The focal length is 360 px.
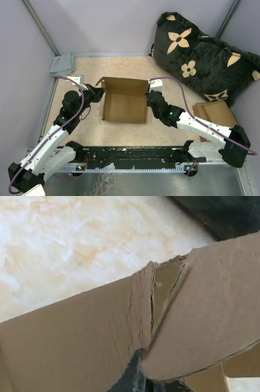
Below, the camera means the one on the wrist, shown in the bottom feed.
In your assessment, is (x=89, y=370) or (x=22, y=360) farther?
(x=22, y=360)

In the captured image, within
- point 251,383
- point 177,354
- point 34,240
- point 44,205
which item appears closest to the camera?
point 177,354

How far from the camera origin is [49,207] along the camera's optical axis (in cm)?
49.7

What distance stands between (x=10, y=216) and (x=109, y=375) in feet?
1.09

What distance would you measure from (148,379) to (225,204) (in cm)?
49.7

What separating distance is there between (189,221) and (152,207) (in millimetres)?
80

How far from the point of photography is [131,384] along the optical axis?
4.15 inches

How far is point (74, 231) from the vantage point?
499 millimetres

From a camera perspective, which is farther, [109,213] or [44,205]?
[109,213]

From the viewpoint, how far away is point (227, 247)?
0.11 meters

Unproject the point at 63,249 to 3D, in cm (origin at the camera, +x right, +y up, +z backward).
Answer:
(-8.5, 5.7, -47.4)

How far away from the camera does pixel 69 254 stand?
18.70 inches

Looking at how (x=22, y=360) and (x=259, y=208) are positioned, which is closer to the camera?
(x=22, y=360)

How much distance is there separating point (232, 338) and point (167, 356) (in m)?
0.02

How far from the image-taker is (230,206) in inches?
22.11

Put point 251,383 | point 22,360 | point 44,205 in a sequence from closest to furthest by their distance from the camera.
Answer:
1. point 22,360
2. point 44,205
3. point 251,383

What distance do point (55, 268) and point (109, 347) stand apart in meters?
0.29

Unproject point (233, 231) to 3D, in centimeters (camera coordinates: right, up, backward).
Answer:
(17.3, 10.4, -59.7)

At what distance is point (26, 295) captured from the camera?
41.5 centimetres

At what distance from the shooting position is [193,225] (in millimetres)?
653

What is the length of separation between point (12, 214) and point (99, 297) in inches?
12.73

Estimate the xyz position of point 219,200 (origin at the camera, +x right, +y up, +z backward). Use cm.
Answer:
(14.0, 14.6, -56.4)

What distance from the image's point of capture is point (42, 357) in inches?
8.83
